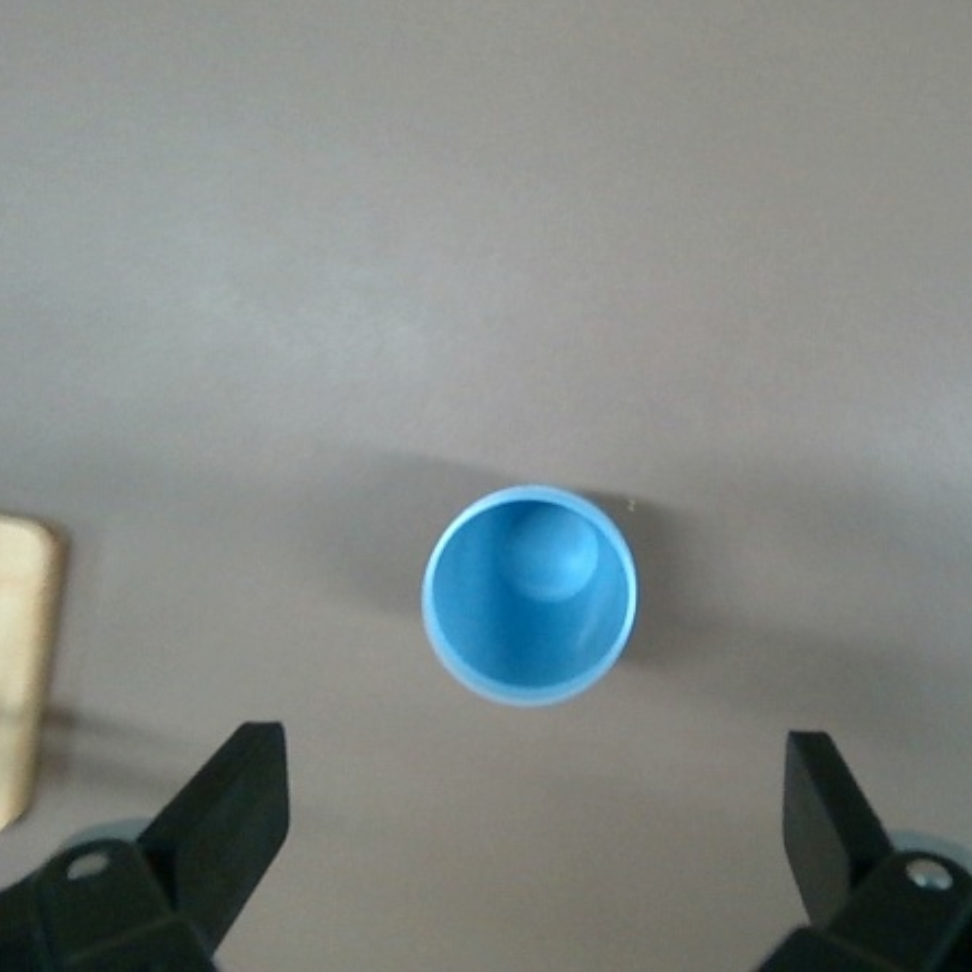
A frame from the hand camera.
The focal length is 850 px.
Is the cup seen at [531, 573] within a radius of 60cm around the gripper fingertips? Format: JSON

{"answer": true}

